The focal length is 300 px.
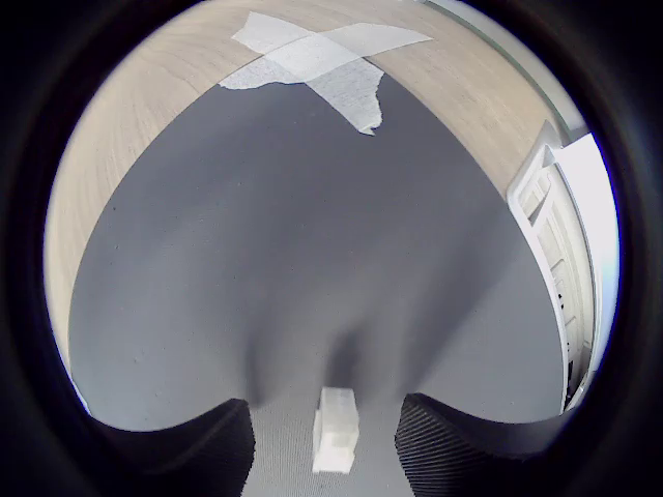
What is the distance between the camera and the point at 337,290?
0.300ft

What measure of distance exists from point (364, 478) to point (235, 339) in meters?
0.089

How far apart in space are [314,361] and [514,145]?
0.130 metres

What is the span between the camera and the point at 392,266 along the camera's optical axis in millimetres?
93

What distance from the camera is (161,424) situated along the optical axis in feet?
0.271

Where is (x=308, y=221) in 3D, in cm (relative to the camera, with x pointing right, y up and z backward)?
(-0.8, 1.1, -9.2)

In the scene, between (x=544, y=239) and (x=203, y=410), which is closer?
(x=203, y=410)

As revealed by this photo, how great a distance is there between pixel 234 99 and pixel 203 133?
0.060 feet

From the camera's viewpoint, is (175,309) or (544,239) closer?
(175,309)

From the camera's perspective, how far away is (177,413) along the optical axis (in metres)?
0.084

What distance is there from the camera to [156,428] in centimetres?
8.2

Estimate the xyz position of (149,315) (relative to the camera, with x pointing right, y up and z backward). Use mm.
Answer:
(-71, -22, -86)

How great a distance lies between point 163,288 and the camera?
87 millimetres

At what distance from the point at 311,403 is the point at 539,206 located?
14.0cm

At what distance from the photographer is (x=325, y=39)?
9.6 cm

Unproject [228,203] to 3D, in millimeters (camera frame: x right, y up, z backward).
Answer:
(-35, 18, -90)

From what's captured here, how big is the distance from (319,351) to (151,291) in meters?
0.066

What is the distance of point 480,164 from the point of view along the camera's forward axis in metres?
0.099

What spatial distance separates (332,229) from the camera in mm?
92

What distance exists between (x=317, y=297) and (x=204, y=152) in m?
0.066
